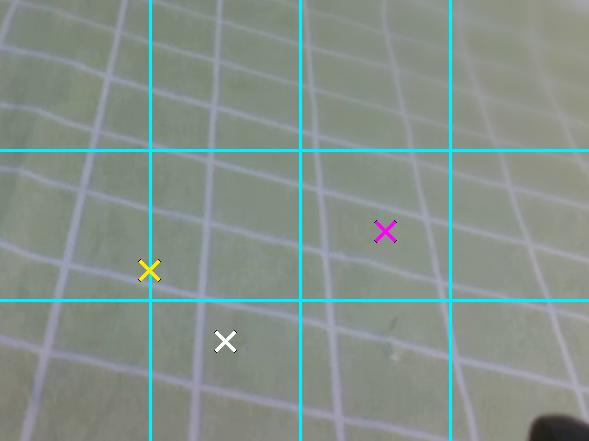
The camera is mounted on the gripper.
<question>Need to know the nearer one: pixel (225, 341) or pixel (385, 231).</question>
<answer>pixel (225, 341)</answer>
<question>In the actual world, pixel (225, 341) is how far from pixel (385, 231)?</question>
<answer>roughly 10.7 centimetres</answer>
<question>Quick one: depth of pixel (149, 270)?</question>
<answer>roughly 33.3 centimetres</answer>
